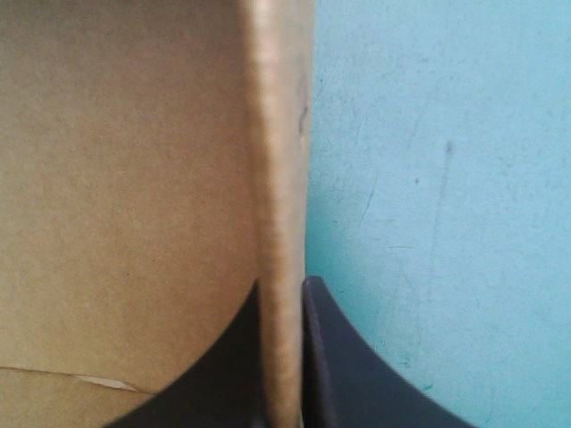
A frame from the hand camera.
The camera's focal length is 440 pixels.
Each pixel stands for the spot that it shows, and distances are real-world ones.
Next, the distance between the point at (258, 386) and the point at (481, 373). Reply in plain English. Answer: 311 mm
The point at (258, 386) is less than 50 mm from camera, true? Answer: no
Need the farther of the point at (141, 161) and the point at (484, 232) from the camera. Reply in plain English. Answer: The point at (484, 232) sits farther back.
For this photo, is the point at (481, 373) or the point at (98, 80) closer to the camera? Reply in plain English. Answer: Going with the point at (98, 80).
